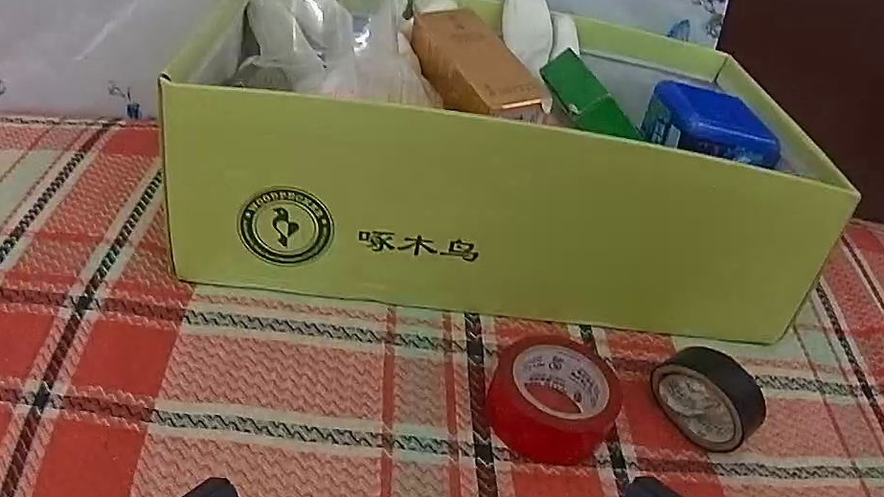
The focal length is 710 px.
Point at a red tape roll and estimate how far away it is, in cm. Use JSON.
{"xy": [554, 401], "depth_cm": 23.9}
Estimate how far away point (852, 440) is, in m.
0.278
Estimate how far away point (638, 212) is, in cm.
25.7
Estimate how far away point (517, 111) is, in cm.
27.8
